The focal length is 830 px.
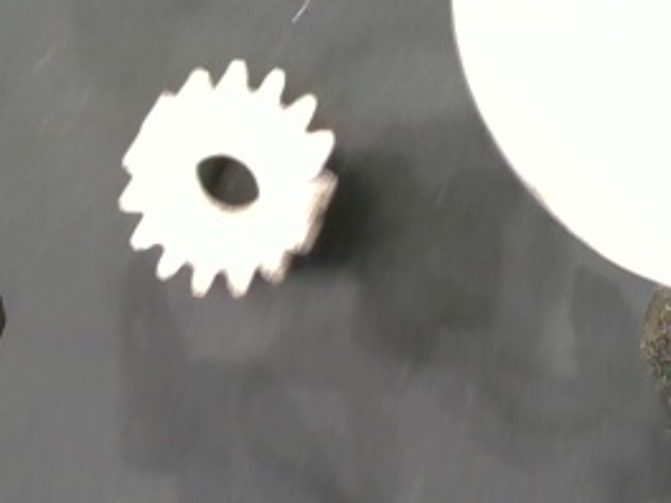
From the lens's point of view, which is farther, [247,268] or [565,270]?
[565,270]

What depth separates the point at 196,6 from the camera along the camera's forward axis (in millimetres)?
189

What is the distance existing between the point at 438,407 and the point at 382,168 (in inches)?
2.26

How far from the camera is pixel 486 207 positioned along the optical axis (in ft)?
0.629

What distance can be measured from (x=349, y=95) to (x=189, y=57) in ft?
0.123

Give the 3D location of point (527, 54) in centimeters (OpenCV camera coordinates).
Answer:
(4.0, -4.1, 18.3)

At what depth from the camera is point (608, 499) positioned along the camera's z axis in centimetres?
19.7

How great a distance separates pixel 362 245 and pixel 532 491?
72mm

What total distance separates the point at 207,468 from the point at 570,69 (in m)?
0.123

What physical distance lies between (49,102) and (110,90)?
0.050 feet

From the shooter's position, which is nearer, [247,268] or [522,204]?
[247,268]

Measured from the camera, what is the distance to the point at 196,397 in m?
0.198

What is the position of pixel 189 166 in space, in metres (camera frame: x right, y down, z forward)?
(-0.030, -0.017, 0.169)

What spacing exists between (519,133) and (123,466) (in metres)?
0.123

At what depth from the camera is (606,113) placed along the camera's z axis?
0.184 m

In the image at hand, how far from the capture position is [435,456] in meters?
0.198

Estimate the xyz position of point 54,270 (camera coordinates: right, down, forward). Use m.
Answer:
(-0.069, 0.005, 0.196)

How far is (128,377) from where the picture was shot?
0.198 metres

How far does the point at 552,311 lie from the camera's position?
19.3cm

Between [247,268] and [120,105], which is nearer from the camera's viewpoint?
[247,268]

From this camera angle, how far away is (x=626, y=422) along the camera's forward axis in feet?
0.641
